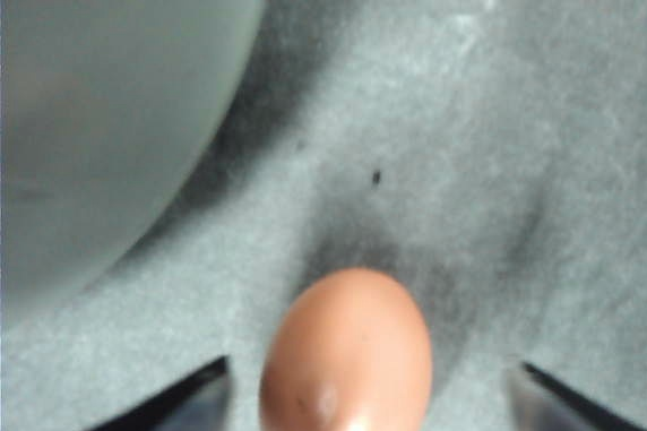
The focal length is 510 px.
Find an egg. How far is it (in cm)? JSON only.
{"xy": [347, 368], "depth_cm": 11.9}
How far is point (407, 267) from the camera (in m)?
0.151
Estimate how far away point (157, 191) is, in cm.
12.3
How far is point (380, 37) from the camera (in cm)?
14.7
